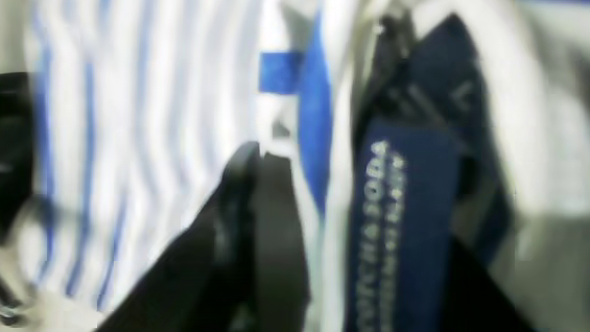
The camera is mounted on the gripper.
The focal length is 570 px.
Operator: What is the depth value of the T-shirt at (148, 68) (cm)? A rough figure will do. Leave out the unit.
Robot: 29
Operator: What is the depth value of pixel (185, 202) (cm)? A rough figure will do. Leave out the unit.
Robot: 28
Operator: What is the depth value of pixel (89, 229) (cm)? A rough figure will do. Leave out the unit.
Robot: 31
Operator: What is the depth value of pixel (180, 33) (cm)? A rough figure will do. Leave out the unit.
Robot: 28
